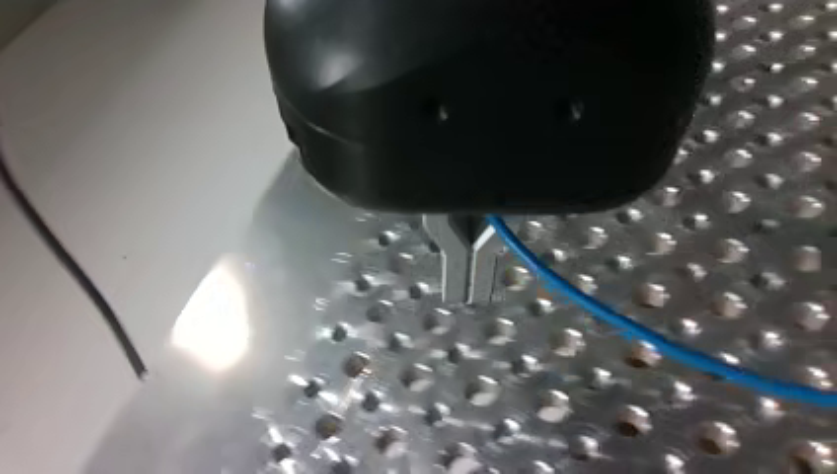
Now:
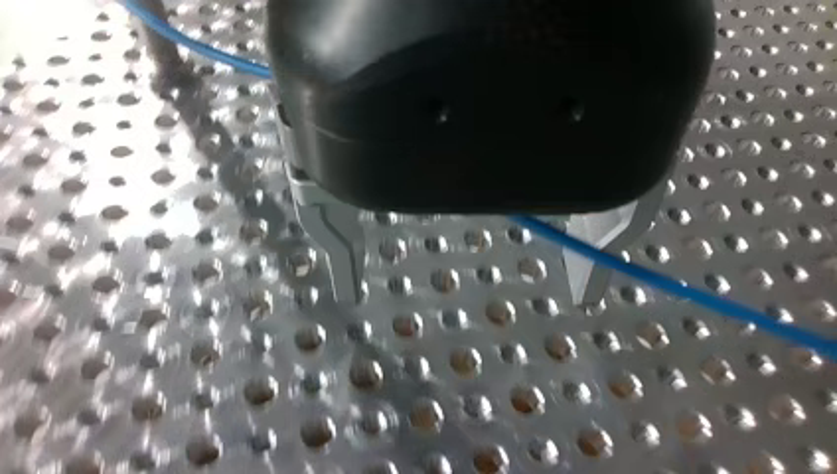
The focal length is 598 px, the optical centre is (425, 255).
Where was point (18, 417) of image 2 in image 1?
out of view
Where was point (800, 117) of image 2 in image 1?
out of view
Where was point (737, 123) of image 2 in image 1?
out of view
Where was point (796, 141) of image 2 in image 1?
out of view
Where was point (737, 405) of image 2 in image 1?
out of view
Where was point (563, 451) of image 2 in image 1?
out of view
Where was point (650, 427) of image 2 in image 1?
out of view
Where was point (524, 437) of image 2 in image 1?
out of view
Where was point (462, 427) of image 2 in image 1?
out of view
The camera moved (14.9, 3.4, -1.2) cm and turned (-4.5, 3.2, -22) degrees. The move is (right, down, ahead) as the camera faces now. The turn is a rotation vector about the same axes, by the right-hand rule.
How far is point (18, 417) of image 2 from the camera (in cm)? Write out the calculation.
Same point in image 1: out of view, so can't triangulate
Depth by eye ≈ 15.4 cm
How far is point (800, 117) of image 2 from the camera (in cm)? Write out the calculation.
Same point in image 1: out of view, so can't triangulate
Depth by eye ≈ 24.2 cm
